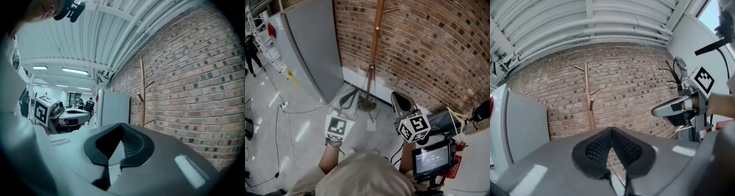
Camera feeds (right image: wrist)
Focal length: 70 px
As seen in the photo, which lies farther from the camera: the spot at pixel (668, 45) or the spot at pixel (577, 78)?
It's the spot at pixel (668, 45).

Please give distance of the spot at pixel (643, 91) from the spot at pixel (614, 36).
1.115 metres

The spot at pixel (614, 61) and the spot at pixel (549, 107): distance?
Estimated: 1.130 metres.

